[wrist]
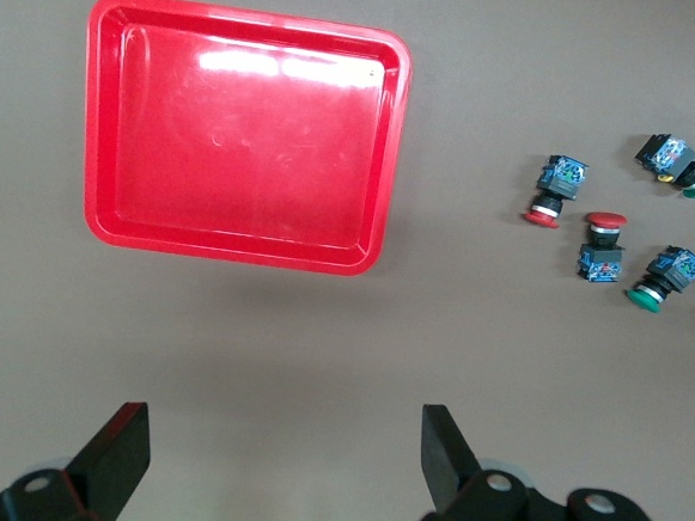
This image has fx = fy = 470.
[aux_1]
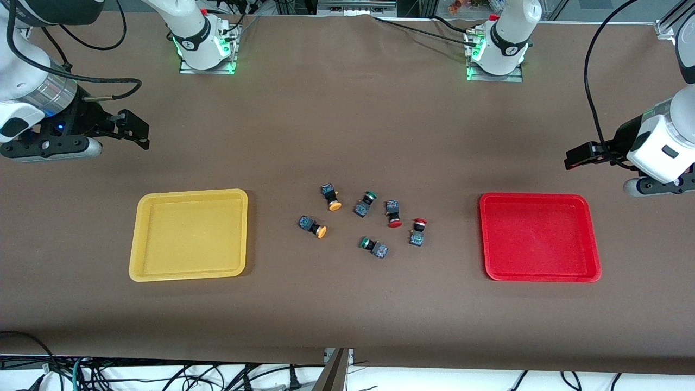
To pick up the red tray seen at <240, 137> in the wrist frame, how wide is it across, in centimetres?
It's about 33.3 centimetres across.

